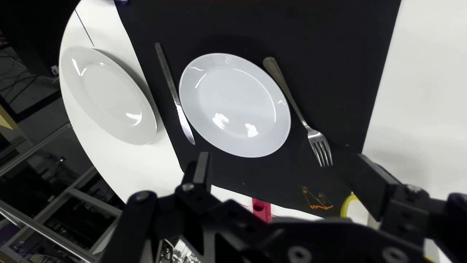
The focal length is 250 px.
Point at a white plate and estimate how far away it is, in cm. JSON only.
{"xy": [234, 102], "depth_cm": 40.1}
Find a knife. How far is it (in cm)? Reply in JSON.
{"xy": [185, 126], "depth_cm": 50.1}
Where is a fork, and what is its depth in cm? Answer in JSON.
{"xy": [316, 139], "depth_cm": 37.1}
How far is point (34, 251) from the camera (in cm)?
268.2
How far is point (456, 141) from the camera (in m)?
0.29
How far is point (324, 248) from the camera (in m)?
0.08
